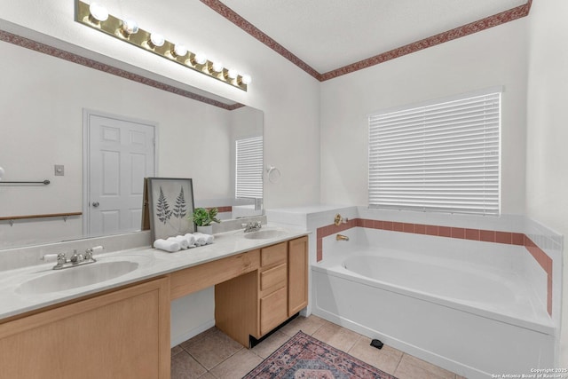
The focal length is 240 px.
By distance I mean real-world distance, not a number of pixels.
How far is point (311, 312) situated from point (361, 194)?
56.9 inches

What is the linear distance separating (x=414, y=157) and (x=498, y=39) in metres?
1.19

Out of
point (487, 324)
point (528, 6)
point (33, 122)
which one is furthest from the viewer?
point (528, 6)

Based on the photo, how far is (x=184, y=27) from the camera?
1862mm

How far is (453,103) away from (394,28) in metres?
0.92

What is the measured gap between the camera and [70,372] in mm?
949

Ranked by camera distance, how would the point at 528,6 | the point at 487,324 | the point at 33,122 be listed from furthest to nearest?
the point at 528,6, the point at 487,324, the point at 33,122

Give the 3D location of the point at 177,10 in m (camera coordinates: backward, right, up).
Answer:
(-1.81, -0.79, 1.33)

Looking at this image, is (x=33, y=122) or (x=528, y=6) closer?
(x=33, y=122)

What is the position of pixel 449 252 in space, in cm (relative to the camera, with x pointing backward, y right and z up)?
(-240, 162, -62)

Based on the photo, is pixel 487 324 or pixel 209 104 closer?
pixel 487 324

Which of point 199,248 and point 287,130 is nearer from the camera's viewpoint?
point 199,248

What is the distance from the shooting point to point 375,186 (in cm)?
286

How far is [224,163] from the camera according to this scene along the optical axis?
7.04 ft

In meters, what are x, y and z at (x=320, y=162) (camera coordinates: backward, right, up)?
(-3.32, 0.50, 0.36)

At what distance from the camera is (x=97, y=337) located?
3.33ft

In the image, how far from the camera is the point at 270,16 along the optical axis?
223 centimetres

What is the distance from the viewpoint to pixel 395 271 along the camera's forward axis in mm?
2553

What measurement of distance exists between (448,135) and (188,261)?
255cm

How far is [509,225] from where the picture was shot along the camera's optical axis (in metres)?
2.13

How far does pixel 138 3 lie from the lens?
1.62m

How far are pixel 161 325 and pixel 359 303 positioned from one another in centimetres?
151

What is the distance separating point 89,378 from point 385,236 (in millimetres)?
2657
